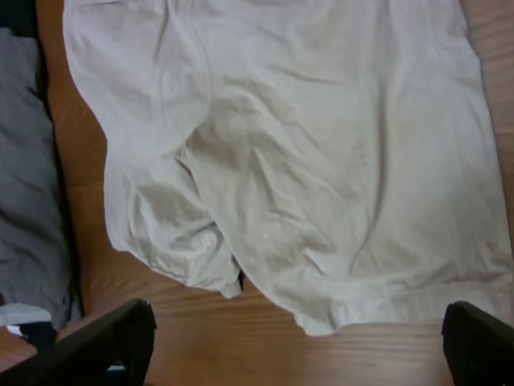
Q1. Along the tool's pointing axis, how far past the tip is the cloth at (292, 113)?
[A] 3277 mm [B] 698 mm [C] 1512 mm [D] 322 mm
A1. D

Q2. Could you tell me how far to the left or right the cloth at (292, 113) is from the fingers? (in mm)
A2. 8 mm left.

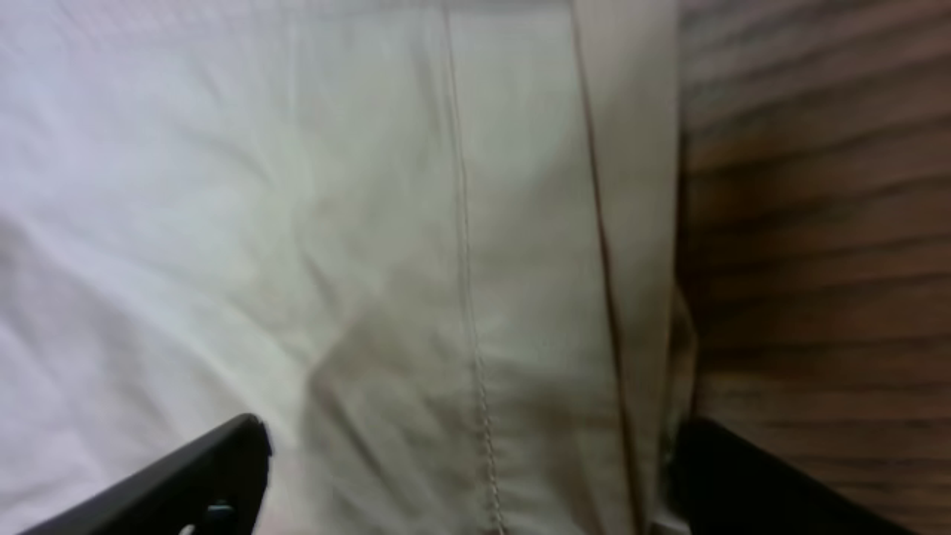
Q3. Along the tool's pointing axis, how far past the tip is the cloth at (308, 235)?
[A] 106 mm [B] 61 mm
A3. B

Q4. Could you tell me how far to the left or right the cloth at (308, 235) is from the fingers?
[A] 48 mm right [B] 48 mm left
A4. B

